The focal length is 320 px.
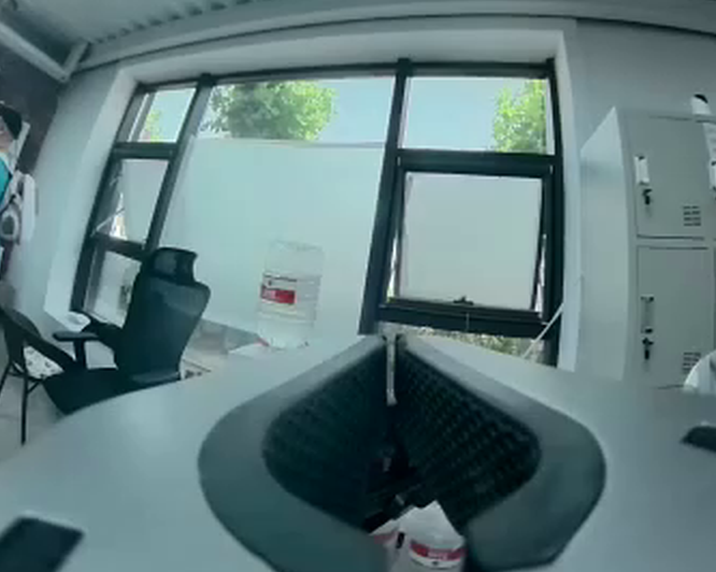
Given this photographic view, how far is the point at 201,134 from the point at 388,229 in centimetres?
187.8

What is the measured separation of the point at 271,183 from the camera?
85.64 inches

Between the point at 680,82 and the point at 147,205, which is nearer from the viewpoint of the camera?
the point at 680,82

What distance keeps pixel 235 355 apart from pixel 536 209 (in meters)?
1.742

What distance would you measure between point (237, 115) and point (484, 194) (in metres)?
2.022

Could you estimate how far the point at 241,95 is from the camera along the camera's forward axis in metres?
2.315

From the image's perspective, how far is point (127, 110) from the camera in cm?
266.0

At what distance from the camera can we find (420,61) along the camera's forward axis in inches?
71.06

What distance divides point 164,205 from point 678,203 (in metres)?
3.098

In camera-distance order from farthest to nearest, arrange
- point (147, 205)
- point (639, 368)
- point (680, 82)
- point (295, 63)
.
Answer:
point (147, 205)
point (295, 63)
point (680, 82)
point (639, 368)

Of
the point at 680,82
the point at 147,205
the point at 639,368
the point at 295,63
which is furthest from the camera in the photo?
the point at 147,205

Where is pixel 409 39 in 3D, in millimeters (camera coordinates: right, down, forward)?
(304, -1505, 1602)

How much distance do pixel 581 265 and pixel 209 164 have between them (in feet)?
8.459

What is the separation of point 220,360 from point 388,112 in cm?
210.8

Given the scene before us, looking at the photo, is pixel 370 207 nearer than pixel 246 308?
Yes

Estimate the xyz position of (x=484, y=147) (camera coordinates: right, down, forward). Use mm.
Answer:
(781, -819, 1760)

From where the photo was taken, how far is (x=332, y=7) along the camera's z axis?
1.548 metres

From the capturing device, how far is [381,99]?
6.362ft

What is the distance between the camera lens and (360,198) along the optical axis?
1980 mm

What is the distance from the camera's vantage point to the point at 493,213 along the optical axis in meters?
1.789

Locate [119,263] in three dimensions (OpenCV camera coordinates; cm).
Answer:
(-226.1, -8.3, 282.2)

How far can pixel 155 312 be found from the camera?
1.739m

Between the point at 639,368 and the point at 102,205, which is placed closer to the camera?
the point at 639,368
